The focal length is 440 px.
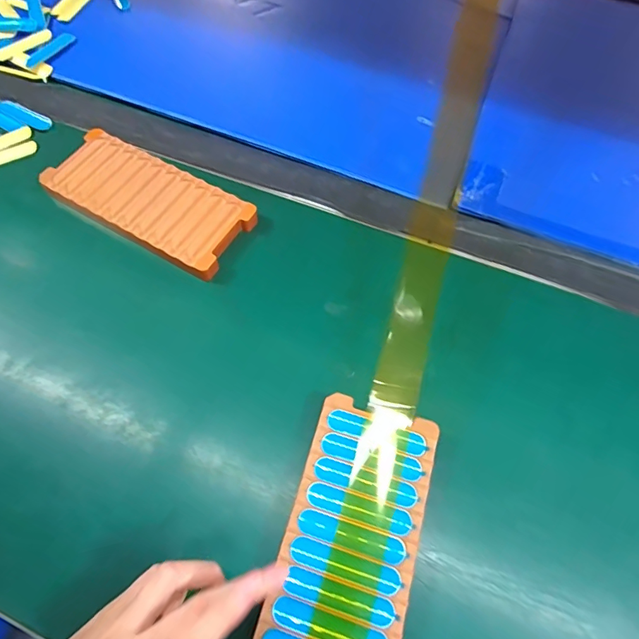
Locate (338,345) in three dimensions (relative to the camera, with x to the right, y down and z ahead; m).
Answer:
(0.013, 0.019, 0.321)

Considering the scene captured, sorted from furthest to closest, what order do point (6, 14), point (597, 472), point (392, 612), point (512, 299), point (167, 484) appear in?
1. point (6, 14)
2. point (512, 299)
3. point (597, 472)
4. point (167, 484)
5. point (392, 612)

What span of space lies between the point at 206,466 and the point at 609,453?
268 millimetres

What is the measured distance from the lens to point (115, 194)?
14.14 inches

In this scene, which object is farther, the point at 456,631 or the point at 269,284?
the point at 269,284

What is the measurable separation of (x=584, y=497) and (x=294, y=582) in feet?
0.64

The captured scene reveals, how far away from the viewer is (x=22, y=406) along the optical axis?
0.29m

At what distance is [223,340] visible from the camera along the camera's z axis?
1.046 ft

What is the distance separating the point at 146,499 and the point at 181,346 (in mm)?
105

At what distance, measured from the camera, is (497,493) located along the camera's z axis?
0.956 feet

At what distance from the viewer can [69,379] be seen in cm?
29.9

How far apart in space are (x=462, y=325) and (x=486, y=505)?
126 mm

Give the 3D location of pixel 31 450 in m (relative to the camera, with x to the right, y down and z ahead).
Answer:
(-0.190, 0.086, 0.276)

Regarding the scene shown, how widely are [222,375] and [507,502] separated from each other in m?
0.21

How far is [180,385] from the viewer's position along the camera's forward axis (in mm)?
302

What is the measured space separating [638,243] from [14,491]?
49.9 cm

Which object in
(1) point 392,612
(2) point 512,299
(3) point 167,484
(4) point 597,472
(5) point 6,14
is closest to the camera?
(1) point 392,612

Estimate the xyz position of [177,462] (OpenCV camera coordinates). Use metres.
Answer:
(-0.093, 0.094, 0.280)

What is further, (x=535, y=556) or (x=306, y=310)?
(x=306, y=310)

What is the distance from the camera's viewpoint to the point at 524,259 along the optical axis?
37.0 centimetres

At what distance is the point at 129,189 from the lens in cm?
36.2

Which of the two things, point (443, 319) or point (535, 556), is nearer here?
point (535, 556)

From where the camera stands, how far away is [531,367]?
1.092 feet
